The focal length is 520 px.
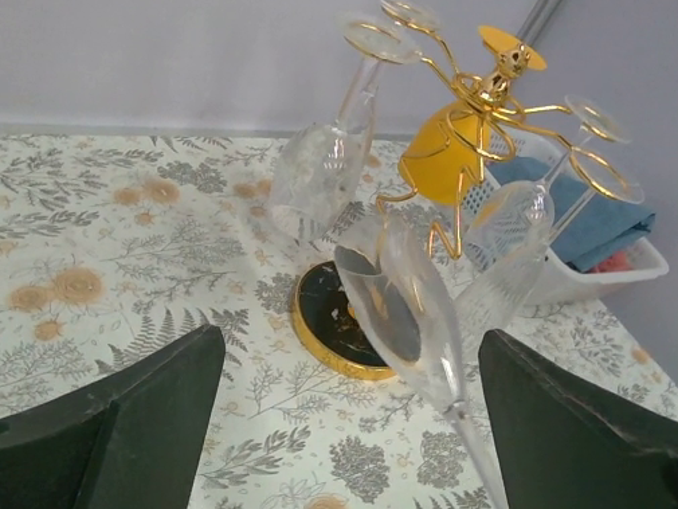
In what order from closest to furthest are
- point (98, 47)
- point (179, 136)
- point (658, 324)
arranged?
point (98, 47) → point (179, 136) → point (658, 324)

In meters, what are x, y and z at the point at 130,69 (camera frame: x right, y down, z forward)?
(-0.257, -0.229, 0.659)

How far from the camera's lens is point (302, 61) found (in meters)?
0.772

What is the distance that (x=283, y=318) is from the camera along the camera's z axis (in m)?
0.565

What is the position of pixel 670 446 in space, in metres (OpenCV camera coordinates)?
(0.044, 0.025, 0.066)

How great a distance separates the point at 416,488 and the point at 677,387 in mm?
506

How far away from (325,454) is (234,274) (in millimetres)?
221

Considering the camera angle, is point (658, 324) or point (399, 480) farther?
point (658, 324)

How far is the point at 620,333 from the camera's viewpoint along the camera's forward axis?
0.786m

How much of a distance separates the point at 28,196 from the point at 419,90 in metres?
0.649

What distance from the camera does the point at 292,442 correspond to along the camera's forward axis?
468 millimetres

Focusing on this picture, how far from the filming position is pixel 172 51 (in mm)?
668

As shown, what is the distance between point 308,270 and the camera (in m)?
0.629

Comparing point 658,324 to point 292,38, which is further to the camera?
point 658,324

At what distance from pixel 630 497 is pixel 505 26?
3.234 ft

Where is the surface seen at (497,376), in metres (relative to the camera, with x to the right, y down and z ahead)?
(0.040, 0.031, 0.130)

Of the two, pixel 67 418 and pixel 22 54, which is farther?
pixel 22 54

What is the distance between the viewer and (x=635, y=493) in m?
0.064

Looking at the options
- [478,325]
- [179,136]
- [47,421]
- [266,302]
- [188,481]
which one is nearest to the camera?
[47,421]

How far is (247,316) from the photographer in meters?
0.549

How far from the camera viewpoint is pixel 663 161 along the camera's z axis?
79.6 centimetres

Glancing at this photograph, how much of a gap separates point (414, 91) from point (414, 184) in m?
0.471

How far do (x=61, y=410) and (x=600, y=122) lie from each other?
18.46 inches
